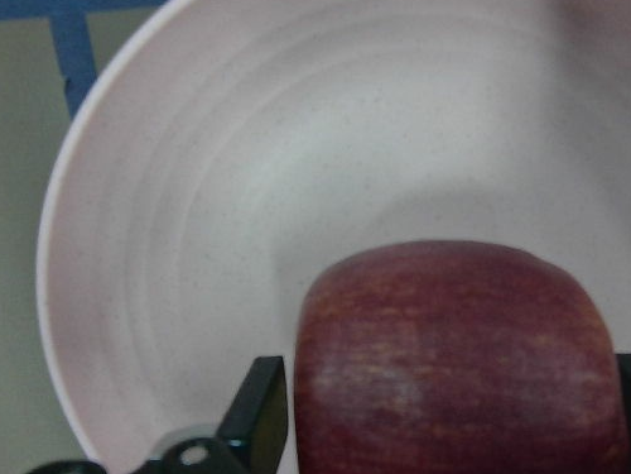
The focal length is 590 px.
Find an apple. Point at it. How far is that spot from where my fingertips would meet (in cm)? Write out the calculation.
Where the fingertips would meet: pixel (445, 375), depth ≈ 15.9 cm
Apple: pixel (458, 401), depth ≈ 10.0 cm
Ahead = object depth - fingertip depth = 10.0 - 15.9 = -5.9 cm
Right of the fingertips ≈ -0.2 cm
Down from the fingertips ≈ -1.0 cm
Straight-line distance = √(ahead² + right² + down²) = √((-5.9)² + (-0.2)² + (-1.0)²) = 6.0 cm
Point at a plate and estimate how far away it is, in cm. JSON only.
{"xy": [346, 94], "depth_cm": 15.7}
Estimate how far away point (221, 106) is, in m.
0.151
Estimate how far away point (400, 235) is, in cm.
16.9
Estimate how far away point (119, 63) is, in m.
0.131
